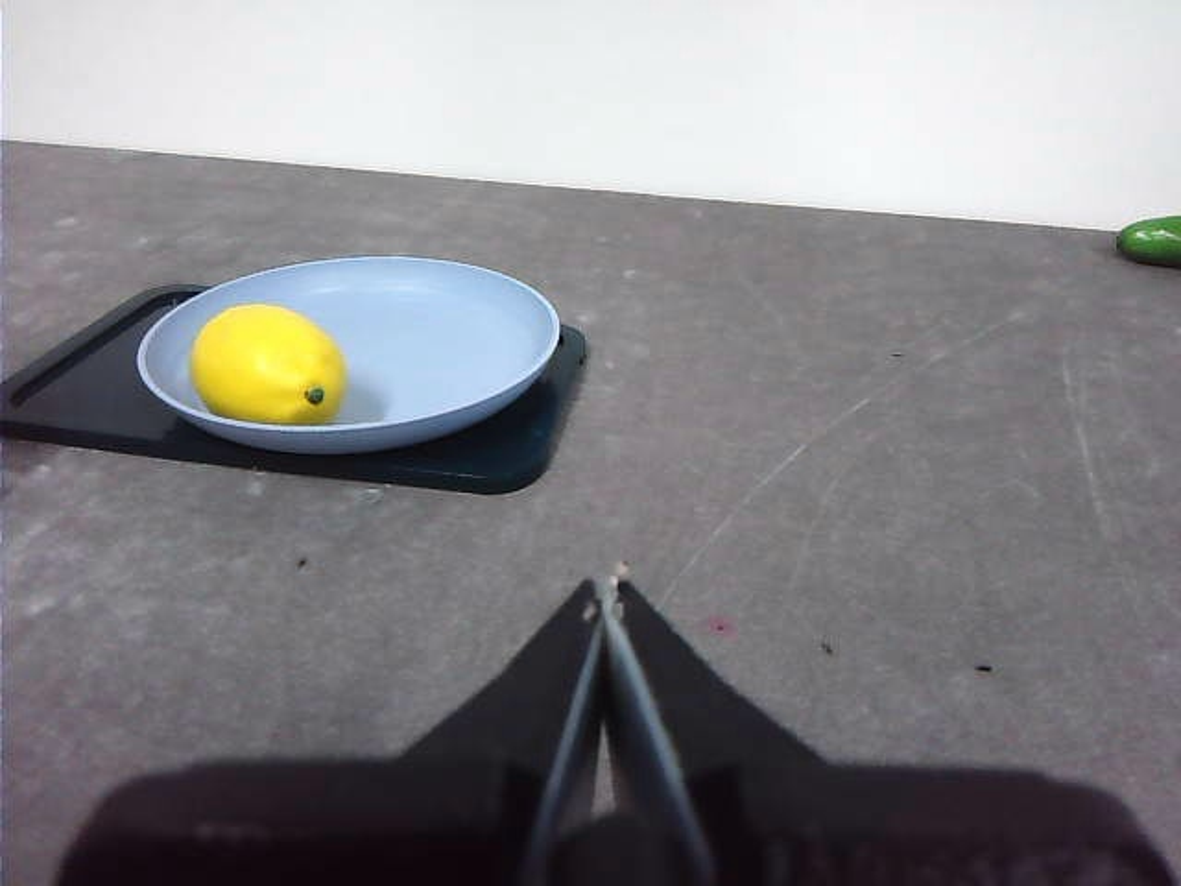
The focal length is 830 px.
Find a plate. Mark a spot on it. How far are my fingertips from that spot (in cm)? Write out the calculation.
Where the fingertips would meet: at (604, 600), depth ~ 13.4 cm
Plate: at (445, 340), depth ~ 45.5 cm
Forward = object depth - fingertip depth = 45.5 - 13.4 = 32.1 cm
Right of the fingertips ~ -8.7 cm
Down from the fingertips ~ -8.1 cm
Straight-line distance = sqrt(forward**2 + right**2 + down**2) = sqrt(32.1**2 + (-8.7)**2 + (-8.1)**2) = 34.2 cm
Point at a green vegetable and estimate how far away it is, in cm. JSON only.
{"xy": [1150, 240], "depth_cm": 62.4}
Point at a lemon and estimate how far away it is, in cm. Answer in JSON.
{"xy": [264, 364], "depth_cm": 34.0}
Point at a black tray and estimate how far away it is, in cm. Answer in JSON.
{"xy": [83, 395], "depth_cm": 40.2}
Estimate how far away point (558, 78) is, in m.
0.70
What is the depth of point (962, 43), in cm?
65.3
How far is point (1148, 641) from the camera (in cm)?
30.0
